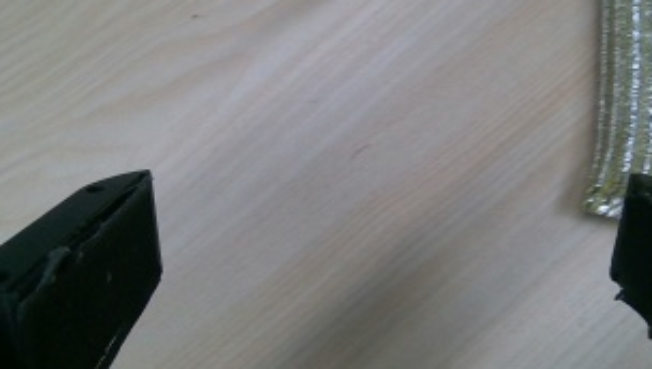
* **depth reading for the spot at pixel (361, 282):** 16cm
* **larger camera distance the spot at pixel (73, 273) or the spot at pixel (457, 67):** the spot at pixel (457, 67)
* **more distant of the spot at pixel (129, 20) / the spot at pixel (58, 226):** the spot at pixel (129, 20)
